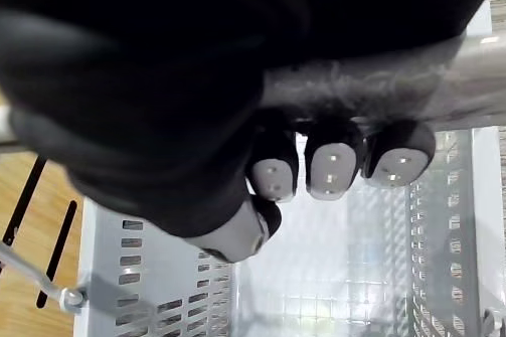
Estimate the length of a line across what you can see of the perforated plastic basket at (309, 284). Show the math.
True span ≈ 25.2 cm
Endpoints: (86, 288), (504, 282)
Span in pixels = √((504 − 86)² + (288 − 282)²) = 418 px
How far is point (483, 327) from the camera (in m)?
0.141
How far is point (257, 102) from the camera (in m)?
0.066
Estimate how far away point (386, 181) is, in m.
0.092
